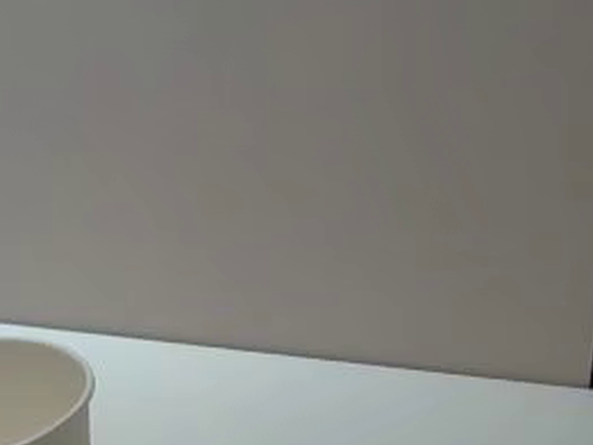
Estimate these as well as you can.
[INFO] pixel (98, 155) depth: 55 cm
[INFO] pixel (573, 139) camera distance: 46 cm
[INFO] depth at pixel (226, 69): 51 cm
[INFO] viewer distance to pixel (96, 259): 58 cm
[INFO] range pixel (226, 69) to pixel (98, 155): 10 cm
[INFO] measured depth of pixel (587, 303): 49 cm
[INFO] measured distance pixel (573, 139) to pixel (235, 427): 24 cm
